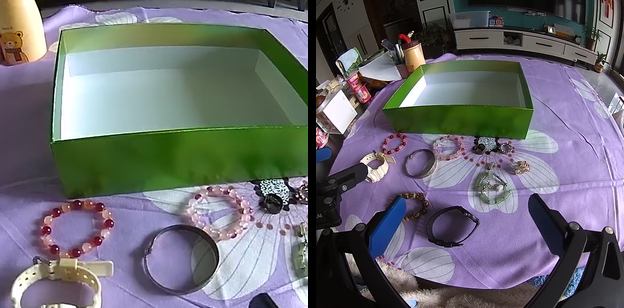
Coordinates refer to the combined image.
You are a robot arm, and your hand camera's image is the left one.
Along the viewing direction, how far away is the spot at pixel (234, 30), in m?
Roughly 0.381 m

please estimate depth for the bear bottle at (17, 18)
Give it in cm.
Roughly 37.3 cm

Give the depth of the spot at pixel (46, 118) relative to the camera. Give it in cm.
Roughly 33.6 cm

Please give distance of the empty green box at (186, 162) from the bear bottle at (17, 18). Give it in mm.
Roughly 320 mm

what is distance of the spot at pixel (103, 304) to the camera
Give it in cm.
Roughly 20.3 cm

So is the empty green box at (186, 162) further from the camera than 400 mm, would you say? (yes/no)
No

